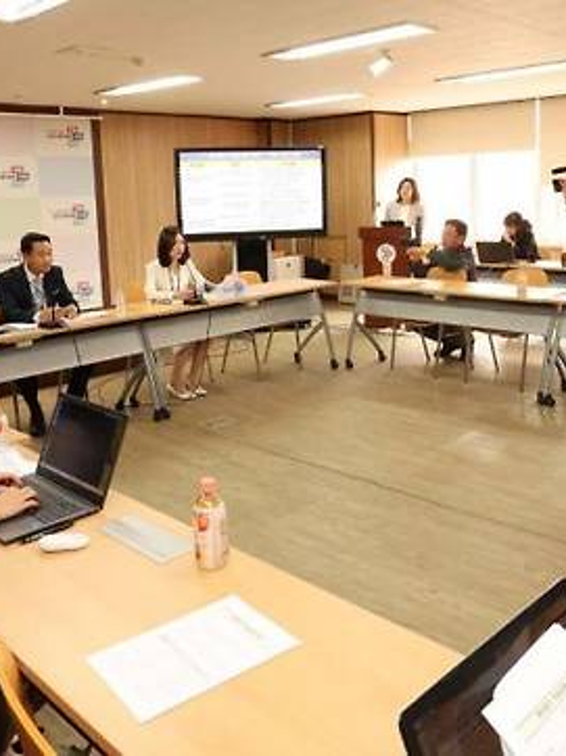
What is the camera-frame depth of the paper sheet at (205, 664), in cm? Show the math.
Opposite edges: (111, 692), (266, 615)
Real size across the view ~ 32.5 cm
Size in pixels = sqrt((266 - 111)**2 + (692 - 615)**2) = 173 px
Focal length ~ 830 px
Depth = focal length * real size / size in pixels = 830 * 32.5 / 173 = 155.9 cm
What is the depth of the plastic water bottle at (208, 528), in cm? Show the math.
Opposite edges: (207, 476), (211, 570)
Real size across the view ~ 21.4 cm
Size in pixels = sqrt((211 - 207)**2 + (570 - 476)**2) = 94 px
Depth = focal length * real size / size in pixels = 830 * 21.4 / 94 = 189.0 cm
